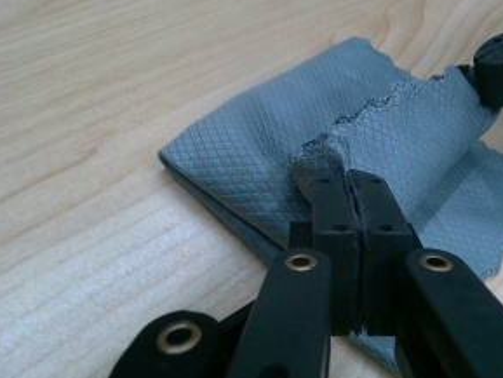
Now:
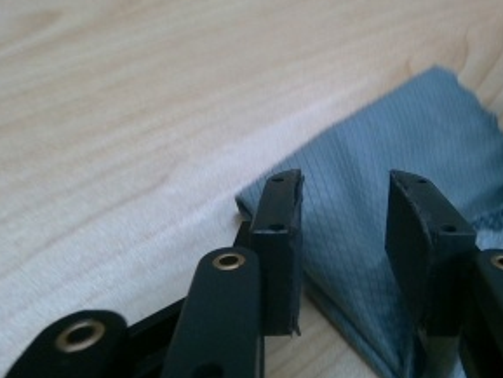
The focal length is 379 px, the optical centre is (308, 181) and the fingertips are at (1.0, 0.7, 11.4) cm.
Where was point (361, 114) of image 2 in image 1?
[280, 76]
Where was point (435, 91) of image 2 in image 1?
[352, 54]
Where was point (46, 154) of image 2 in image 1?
out of view
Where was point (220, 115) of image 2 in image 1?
[147, 93]
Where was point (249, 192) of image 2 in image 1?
[173, 149]
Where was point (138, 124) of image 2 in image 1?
[65, 105]
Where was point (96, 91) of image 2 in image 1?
[20, 79]
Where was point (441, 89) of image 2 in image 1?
[356, 53]
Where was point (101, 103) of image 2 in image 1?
[26, 89]
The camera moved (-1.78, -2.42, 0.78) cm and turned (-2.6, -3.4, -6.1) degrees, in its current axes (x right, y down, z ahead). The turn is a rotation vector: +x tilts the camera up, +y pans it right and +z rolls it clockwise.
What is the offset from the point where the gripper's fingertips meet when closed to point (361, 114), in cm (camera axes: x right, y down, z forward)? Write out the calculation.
Same point in image 1: (280, 76)
Lens distortion: small
Corrected for the turn = (280, 76) rotated by (2.6, 3.4, 6.1) degrees = (315, 56)
Parallax in y = 56 - 114 = -58 px
Pixels from centre = 56 - 181 = -125 px
Depth = (focal length * move down - pixels from centre * move ahead) / parallax = (379 * (-2.42) - (-125) * 0.78) / (-58) = (-917.18 - (-97.5)) / (-58) = -819.68 / (-58) = 14.1 cm
Right of the camera = (x - centre x) * depth / focal length = (361 - 308) * 14.1 / 379 = 2.0 cm
Down from the camera = (y - centre y) * depth / focal length = (114 - 181) * 14.1 / 379 = -2.5 cm
Offset = (right, down, depth) - fingertips = (2.0, -2.5, 14.1) - (1.0, 0.7, 11.4) = (1.0, -3.2, 2.7) cm
Between the fingers? no
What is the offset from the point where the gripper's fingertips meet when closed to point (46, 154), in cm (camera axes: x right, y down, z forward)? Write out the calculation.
Same point in image 1: out of view, so can't triangulate
Depth: about 12.8 cm
Right of the camera: about -9.0 cm
Down from the camera: about -0.9 cm
Offset = (right, down, depth) - fingertips = (-9.0, -0.9, 12.8) - (1.0, 0.7, 11.4) = (-10.0, -1.6, 1.4) cm
Between the fingers? no
